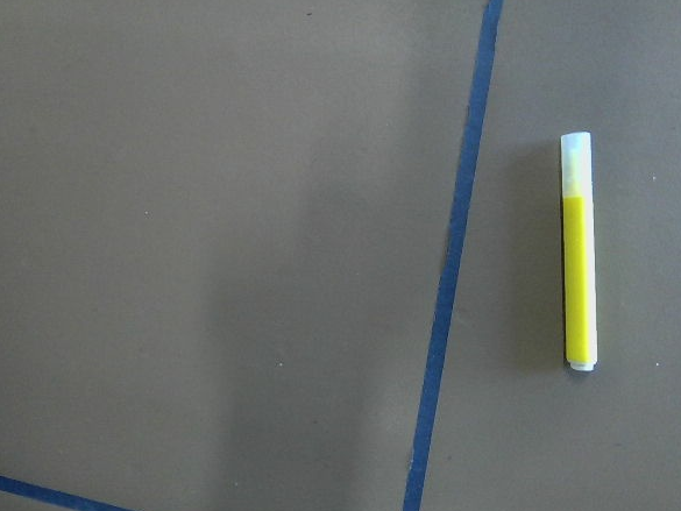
| yellow pen pixel | <577, 254> |
| the spot at <257, 406> depth value (centimetres) | 34.0 |
